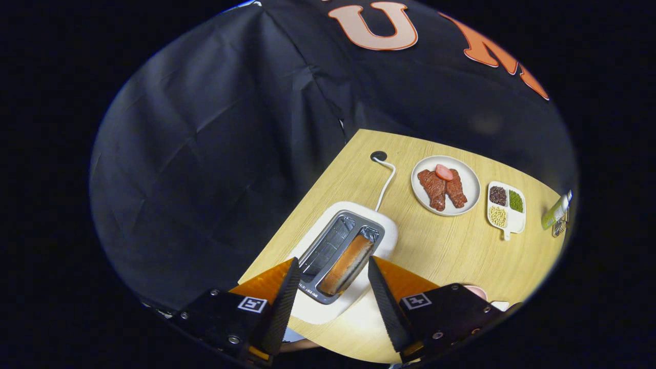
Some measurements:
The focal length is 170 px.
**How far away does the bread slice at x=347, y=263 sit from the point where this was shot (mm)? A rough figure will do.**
~203 millimeters

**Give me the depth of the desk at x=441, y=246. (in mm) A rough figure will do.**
~302 millimeters

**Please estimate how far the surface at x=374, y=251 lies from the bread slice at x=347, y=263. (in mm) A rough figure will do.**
~41 millimeters

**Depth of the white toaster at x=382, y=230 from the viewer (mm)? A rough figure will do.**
~219 millimeters

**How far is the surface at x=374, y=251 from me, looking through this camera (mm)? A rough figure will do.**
~205 millimeters

